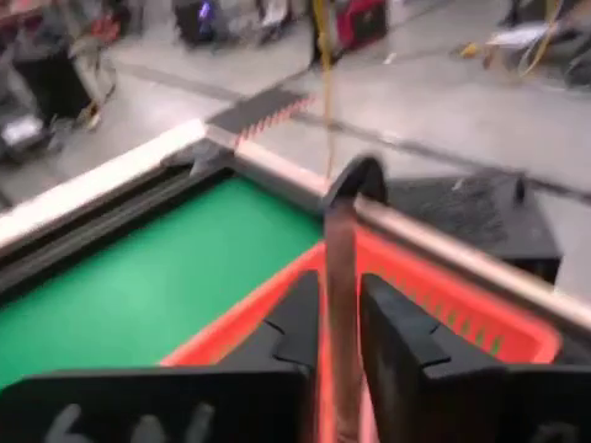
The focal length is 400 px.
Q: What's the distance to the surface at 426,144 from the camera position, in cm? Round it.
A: roughly 194 centimetres
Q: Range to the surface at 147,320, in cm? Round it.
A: roughly 28 centimetres
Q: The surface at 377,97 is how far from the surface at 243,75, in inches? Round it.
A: roughly 47 inches
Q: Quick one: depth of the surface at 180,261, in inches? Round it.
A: roughly 13 inches
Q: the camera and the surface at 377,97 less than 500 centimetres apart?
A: yes
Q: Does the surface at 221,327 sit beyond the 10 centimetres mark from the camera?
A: yes
